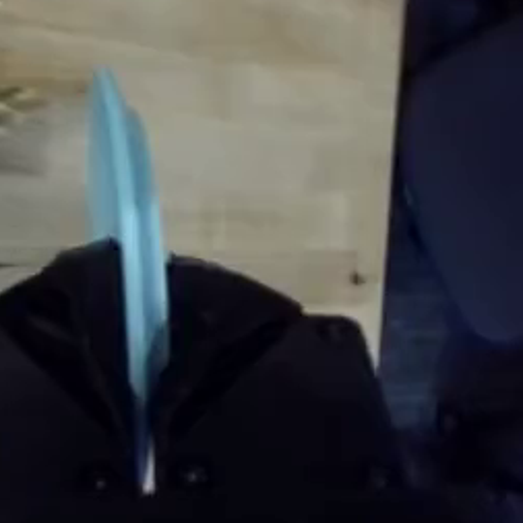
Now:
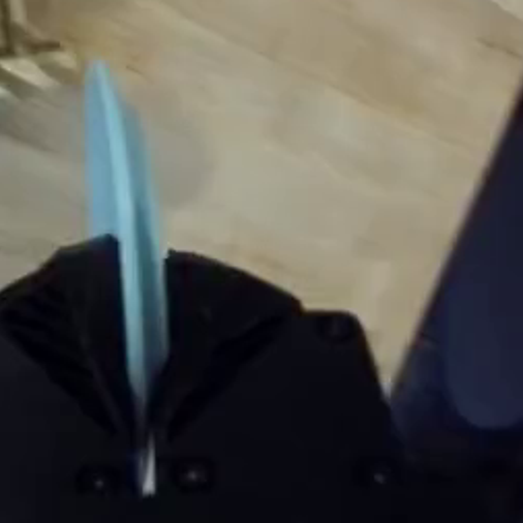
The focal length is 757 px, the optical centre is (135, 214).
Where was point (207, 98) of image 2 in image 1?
[150, 99]
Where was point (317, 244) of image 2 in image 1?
[279, 195]
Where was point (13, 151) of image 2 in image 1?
[8, 184]
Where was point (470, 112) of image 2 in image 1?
[368, 52]
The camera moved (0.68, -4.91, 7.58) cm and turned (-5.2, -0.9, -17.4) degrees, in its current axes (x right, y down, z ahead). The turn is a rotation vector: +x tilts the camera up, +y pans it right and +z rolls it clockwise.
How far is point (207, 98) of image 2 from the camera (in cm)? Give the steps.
Match in image 1: (150, 99)
Lens distortion: small
Corrected for the turn = (150, 99) rotated by (5.2, 0.9, 17.4) degrees = (207, 40)
Parallax in y = 40 - 98 = -58 px
Pixels from centre = 40 - 214 = -174 px
Depth = (focal length * move down - pixels from centre * move ahead) / parallax = (757 * (-4.91) - (-174) * 7.58) / (-58) = (-3716.87 - (-1318.92)) / (-58) = -2397.95 / (-58) = 41.3 cm
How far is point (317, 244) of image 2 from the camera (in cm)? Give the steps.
Match in image 1: (279, 195)
Lens distortion: small
Corrected for the turn = (279, 195) rotated by (5.2, 0.9, 17.4) degrees = (301, 173)
Parallax in y = 173 - 244 = -71 px
Pixels from centre = 173 - 214 = -41 px
Depth = (focal length * move down - pixels from centre * move ahead) / parallax = (757 * (-4.91) - (-41) * 7.58) / (-71) = (-3716.87 - (-310.78)) / (-71) = -3406.09 / (-71) = 48.0 cm
